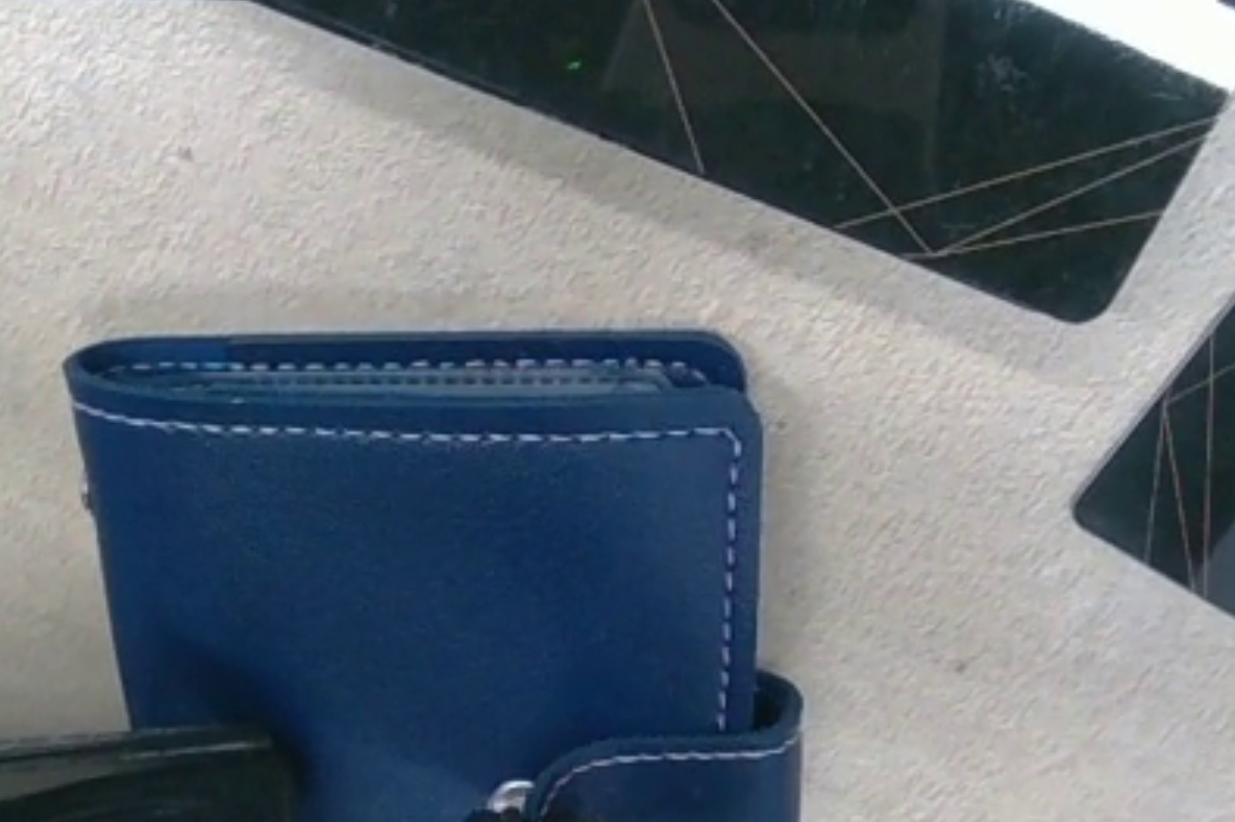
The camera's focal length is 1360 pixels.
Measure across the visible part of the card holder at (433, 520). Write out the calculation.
Real span: about 7.6 cm
Edges: (127, 689), (755, 619)
Apparent span = sqrt((755 - 127)^2 + (689 - 619)^2) = 632 px
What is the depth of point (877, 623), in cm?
16.1
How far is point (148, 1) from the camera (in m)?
0.138
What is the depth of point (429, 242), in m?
0.146
